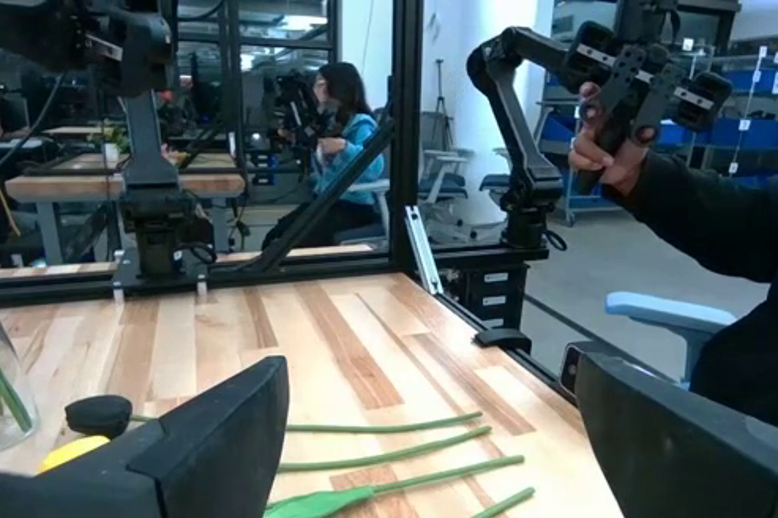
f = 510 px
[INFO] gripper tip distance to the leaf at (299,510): 27.6 centimeters.
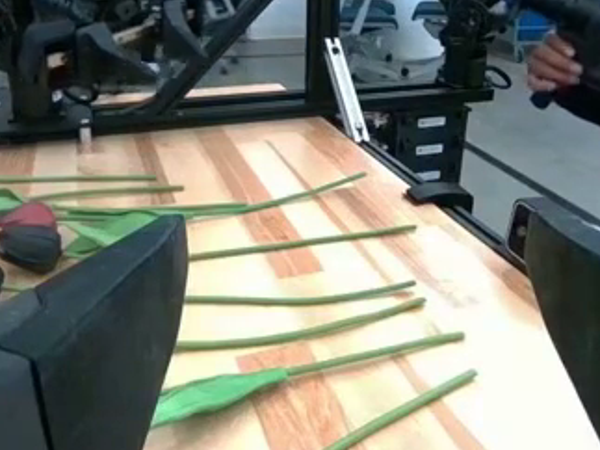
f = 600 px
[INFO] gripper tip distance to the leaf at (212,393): 27.7 centimeters.
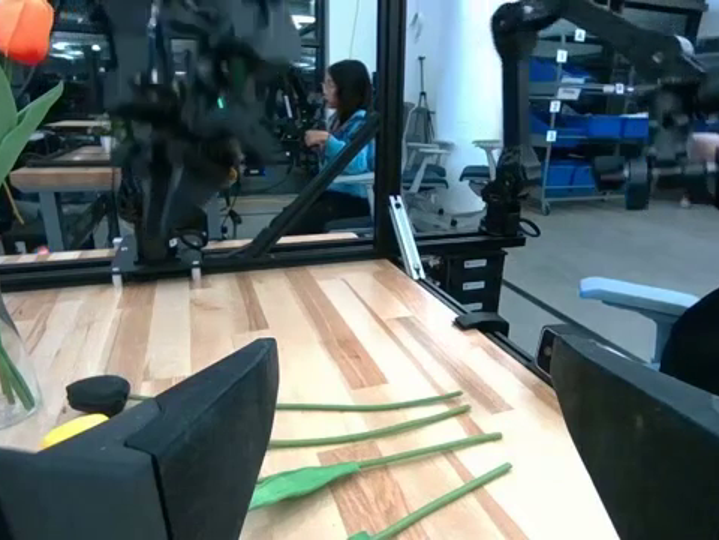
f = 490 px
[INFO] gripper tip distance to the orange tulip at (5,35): 36.0 centimeters.
